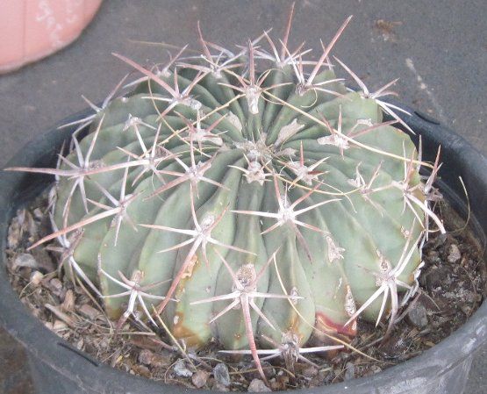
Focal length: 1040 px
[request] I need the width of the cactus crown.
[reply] Maybe 190 mm.
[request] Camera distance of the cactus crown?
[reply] 471 mm or so.
